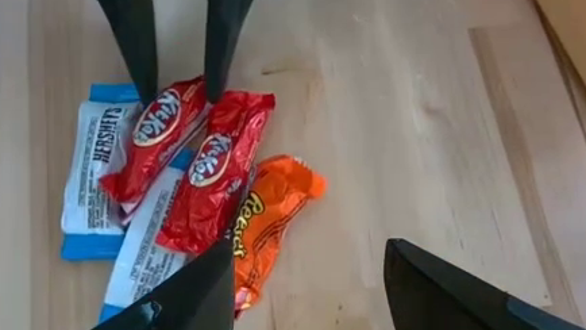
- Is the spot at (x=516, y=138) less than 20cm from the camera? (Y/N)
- N
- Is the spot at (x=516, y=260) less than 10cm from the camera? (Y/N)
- N
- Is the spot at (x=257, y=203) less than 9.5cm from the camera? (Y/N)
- N
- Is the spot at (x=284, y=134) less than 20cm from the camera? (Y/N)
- N
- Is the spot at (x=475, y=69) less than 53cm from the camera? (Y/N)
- Y
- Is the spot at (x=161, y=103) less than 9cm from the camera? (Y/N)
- N
